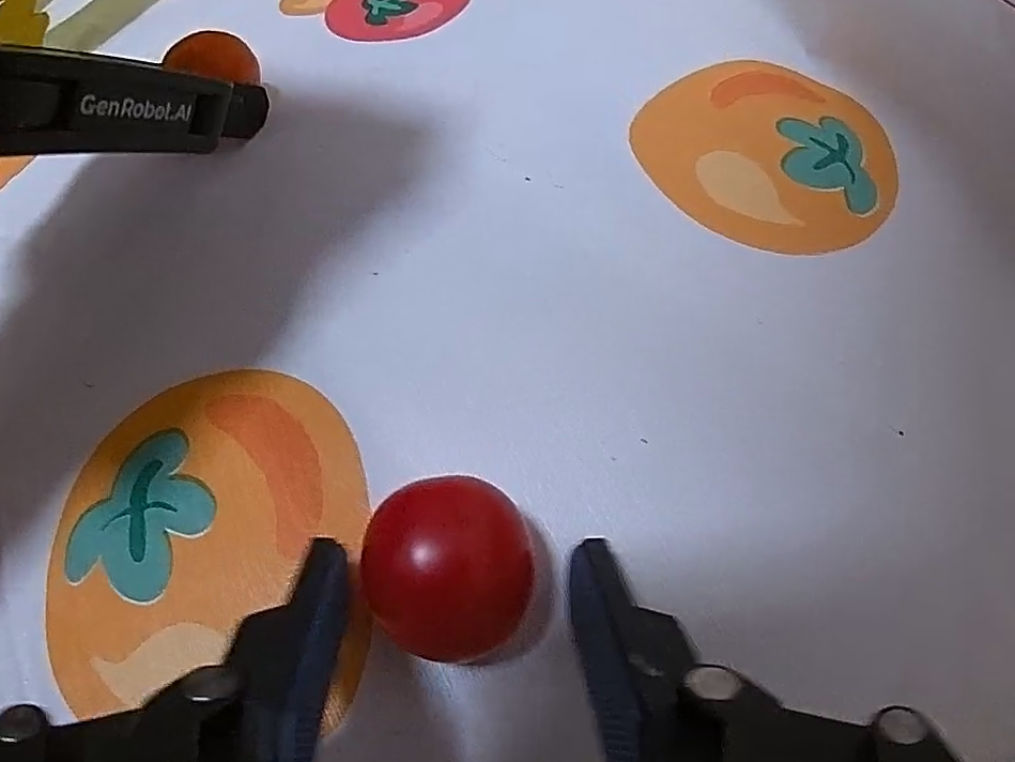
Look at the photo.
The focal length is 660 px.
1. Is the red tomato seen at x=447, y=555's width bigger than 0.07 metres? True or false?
false
